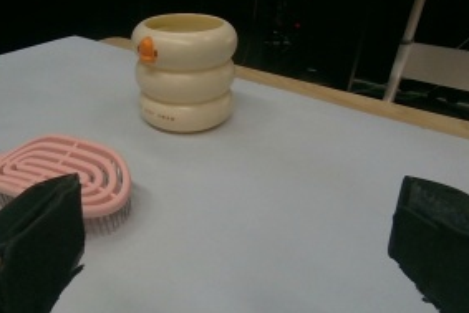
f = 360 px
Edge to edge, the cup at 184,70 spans 4 inches.
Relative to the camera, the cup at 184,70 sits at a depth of 13 inches.
